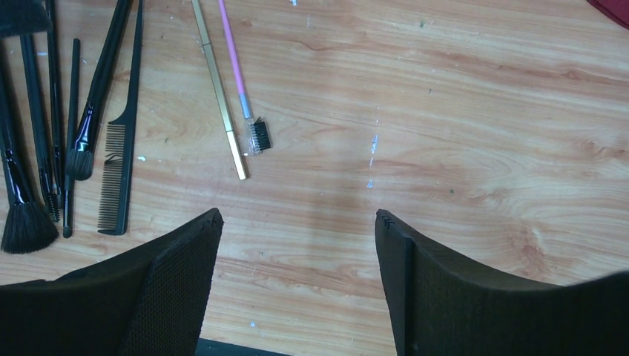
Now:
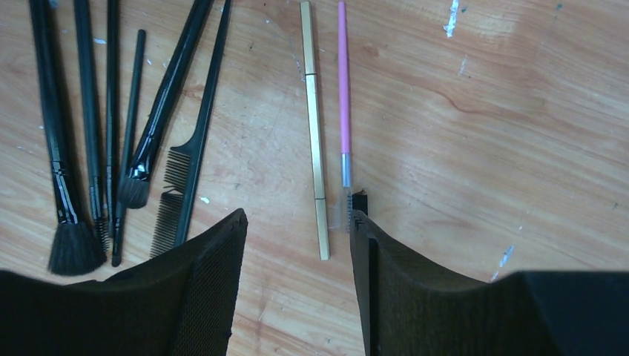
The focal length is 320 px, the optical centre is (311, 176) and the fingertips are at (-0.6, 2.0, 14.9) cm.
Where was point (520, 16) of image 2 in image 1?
out of view
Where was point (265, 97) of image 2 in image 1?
[178, 69]
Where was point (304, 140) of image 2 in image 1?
[211, 93]
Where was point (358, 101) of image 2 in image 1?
[245, 58]
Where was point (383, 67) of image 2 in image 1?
[256, 32]
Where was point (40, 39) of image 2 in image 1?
out of view
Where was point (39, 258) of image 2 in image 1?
out of view
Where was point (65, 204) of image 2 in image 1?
[16, 187]
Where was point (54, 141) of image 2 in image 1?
[4, 136]
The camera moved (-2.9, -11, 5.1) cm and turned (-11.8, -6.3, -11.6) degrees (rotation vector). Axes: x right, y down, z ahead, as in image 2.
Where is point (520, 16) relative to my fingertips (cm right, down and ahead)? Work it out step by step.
Match in image 1: out of view, so can't triangulate
Estimated depth ≈ 16.6 cm
Right of the camera ≈ 11.0 cm
Down from the camera ≈ -8.4 cm
Offset = (right, down, depth) - fingertips = (11.0, -8.4, 16.6) - (-0.6, 2.0, 14.9) = (11.6, -10.4, 1.7) cm
Between the fingers? no
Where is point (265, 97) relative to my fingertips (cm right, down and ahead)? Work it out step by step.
Match in image 1: (178, 69)
Lens distortion: small
Corrected for the turn = (178, 69) rotated by (11.8, 6.3, 11.6) degrees = (238, -29)
Shift in y = -29 - 97 = -126 px
Pixels from centre = -29 - 176 = -205 px
Depth = (focal length · move down - pixels from centre · move ahead) / shift = (320 · (-11) - (-205) · 5.1) / (-126) = (-3520 - (-1045.5)) / (-126) = -2474.5 / (-126) = 19.6 cm
Right of the camera = (x - centre x) · depth / focal length = (265 - 311) · 19.6 / 320 = -2.8 cm
Down from the camera = (y - centre y) · depth / focal length = (97 - 176) · 19.6 / 320 = -4.8 cm
Offset = (right, down, depth) - fingertips = (-2.8, -4.8, 19.6) - (-0.6, 2.0, 14.9) = (-2.2, -6.8, 4.7) cm
Between the fingers? no
